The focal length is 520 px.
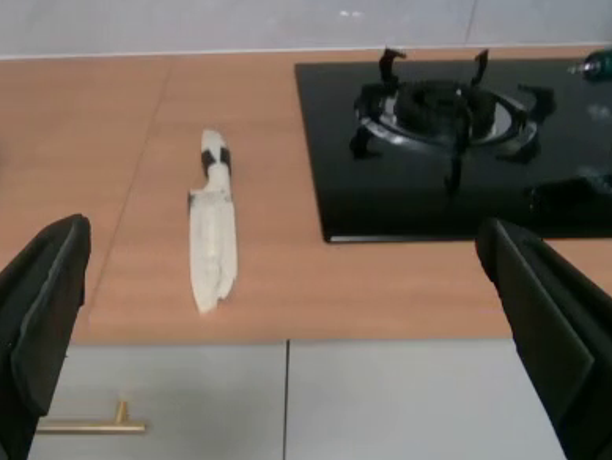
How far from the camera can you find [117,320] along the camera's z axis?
39.1 centimetres

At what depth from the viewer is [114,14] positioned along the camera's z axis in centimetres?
83.1

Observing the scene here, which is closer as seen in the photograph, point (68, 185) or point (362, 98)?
point (68, 185)

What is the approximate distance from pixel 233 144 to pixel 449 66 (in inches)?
15.34

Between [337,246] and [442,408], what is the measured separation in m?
0.210

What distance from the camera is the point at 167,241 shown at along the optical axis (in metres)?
0.469

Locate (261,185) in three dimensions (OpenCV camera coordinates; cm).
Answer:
(-4.8, -4.8, 55.0)

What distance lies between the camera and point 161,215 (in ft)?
1.646

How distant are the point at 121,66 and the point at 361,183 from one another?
474mm

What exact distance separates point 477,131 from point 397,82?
0.151 meters

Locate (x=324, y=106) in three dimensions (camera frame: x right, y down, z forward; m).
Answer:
(0.023, -0.166, 0.704)

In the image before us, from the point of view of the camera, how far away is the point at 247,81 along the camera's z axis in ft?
2.546

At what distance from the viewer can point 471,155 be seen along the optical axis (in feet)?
2.033

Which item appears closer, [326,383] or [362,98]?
[326,383]

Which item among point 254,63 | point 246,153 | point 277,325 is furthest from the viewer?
point 254,63

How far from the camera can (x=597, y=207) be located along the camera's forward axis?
0.555 metres

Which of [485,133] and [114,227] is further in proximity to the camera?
[485,133]

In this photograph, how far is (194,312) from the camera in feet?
1.320

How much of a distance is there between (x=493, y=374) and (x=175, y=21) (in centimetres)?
71.3

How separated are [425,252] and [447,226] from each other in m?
0.048

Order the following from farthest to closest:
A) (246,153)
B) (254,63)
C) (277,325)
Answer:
(254,63)
(246,153)
(277,325)

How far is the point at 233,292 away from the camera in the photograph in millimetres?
422

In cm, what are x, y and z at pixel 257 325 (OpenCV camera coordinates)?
(-3.9, 7.5, 40.2)
